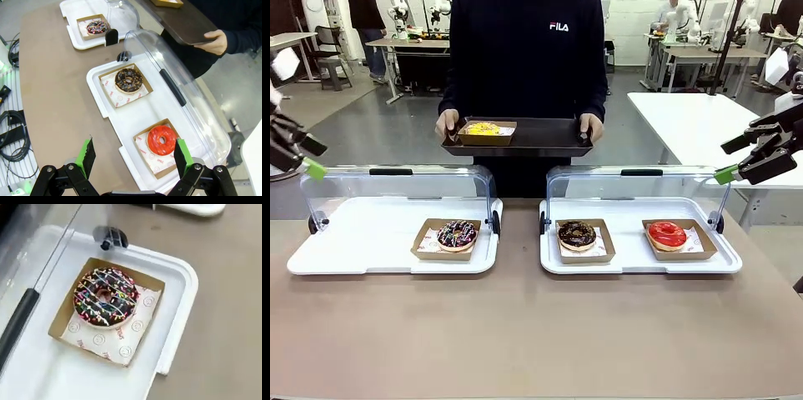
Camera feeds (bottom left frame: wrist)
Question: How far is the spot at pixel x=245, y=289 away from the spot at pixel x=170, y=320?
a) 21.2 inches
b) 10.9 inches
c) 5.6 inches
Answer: c

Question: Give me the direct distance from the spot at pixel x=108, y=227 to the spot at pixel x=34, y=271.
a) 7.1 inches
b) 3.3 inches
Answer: a

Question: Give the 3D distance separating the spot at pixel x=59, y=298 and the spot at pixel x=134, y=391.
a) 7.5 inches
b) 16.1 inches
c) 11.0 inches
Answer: a

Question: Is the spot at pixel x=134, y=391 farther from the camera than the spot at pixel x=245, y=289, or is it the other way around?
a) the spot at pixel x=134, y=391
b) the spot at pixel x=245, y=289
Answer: b

